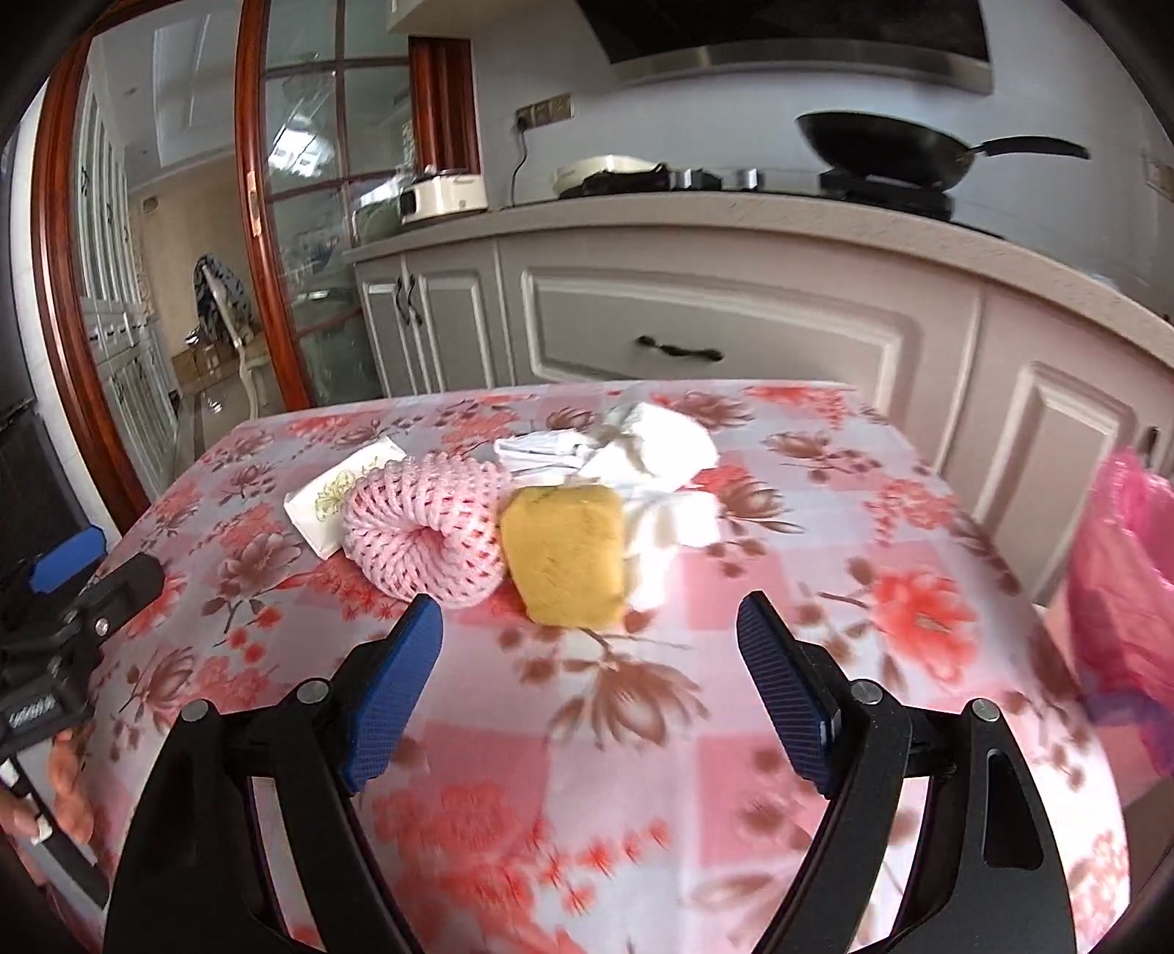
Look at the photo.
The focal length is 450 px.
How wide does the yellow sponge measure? 5.1cm
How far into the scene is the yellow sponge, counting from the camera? 18.5cm
